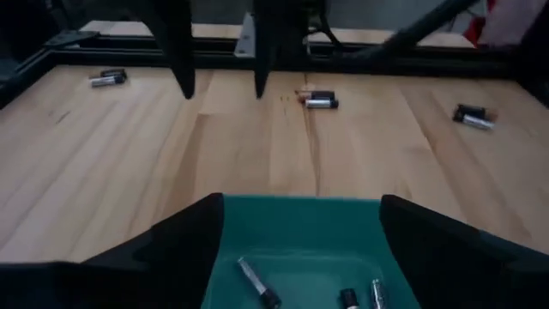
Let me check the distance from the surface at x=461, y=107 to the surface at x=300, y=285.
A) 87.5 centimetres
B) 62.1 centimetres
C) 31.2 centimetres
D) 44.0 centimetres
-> C)
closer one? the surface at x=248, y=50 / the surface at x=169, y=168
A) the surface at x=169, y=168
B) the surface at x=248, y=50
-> A)
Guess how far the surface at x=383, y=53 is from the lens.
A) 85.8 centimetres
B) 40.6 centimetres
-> B)
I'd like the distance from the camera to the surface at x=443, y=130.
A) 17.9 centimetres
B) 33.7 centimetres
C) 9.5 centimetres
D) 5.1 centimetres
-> B)
